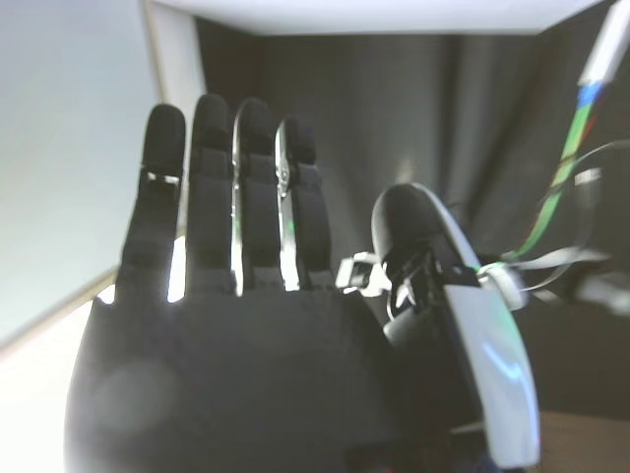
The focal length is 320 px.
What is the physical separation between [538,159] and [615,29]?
1.304ft

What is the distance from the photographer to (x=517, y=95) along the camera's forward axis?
0.620 metres

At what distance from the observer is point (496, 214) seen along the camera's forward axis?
0.755 meters

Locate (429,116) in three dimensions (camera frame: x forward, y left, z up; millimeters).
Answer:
(680, -248, 301)

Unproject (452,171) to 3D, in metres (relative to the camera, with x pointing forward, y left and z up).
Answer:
(0.728, -0.318, 0.192)

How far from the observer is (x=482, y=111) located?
0.650 meters

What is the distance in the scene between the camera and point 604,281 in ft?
1.502

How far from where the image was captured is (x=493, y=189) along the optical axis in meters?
0.726

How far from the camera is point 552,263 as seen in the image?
0.483 m

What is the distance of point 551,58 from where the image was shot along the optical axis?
579mm

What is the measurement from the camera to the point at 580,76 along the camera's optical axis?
582mm

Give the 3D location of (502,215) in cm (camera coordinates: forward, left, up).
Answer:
(75.3, -45.4, 9.4)

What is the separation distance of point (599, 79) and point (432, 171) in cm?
40.7

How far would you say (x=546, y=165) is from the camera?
0.675 metres
